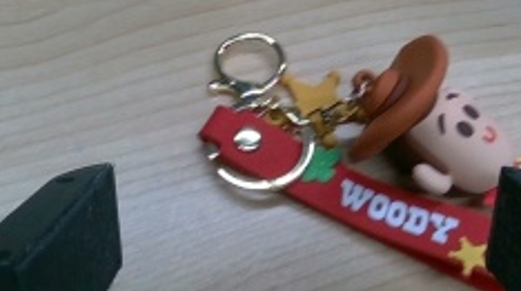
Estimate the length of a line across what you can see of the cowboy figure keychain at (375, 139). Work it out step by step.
Real size ≈ 5.6 cm
Opposite edges: (341, 221), (419, 39)
Size in the image = √((419 − 341)² + (221 − 39)²) = 198 px
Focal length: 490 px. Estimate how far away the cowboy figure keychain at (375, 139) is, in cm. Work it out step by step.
Depth = focal length × real size / size in the image = 490 × 5.6 / 198 = 13.9 cm
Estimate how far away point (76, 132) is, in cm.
14.1
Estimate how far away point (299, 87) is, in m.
0.155
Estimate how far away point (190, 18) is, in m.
0.168
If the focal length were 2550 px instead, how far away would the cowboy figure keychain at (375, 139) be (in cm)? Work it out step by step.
Depth = focal length × real size / size in the image = 2550 × 5.6 / 198 = 72.1 cm
